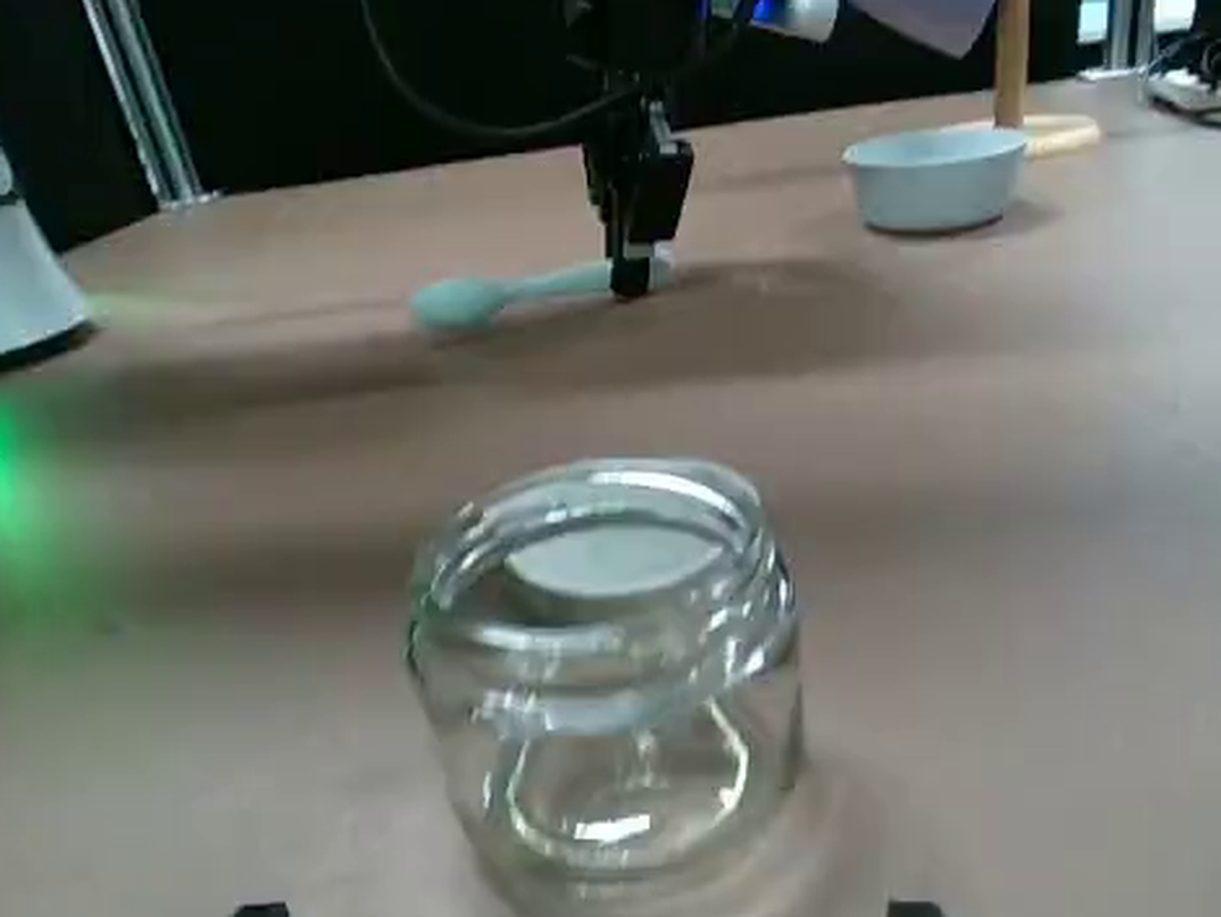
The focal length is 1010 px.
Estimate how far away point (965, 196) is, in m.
0.632
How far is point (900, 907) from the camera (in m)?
0.135
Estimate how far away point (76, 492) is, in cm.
46.6
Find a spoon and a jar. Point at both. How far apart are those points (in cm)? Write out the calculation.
Spoon: pixel (461, 300), depth: about 64.0 cm
Jar: pixel (606, 611), depth: about 20.4 cm
Offset in the image plane: about 21.0 cm
Depth offset = 64.0 - 20.4 = 43.6 cm
Straight-line distance = sqrt(offset in the image plane^2 + depth offset^2) = sqrt(21.0^2 + 43.6^2) = 48.4 cm
